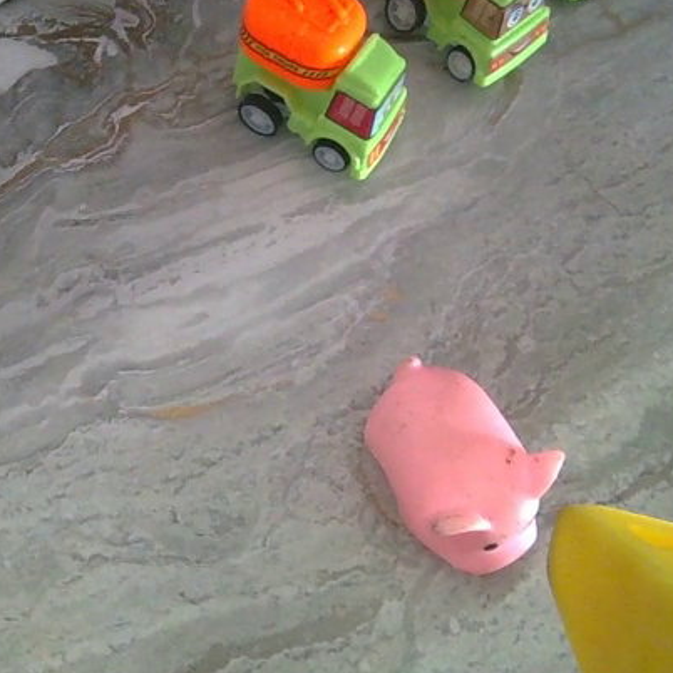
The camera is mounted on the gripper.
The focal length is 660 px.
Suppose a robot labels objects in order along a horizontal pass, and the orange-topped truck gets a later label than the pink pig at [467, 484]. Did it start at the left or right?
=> right
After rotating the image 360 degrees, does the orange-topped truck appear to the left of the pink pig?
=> yes
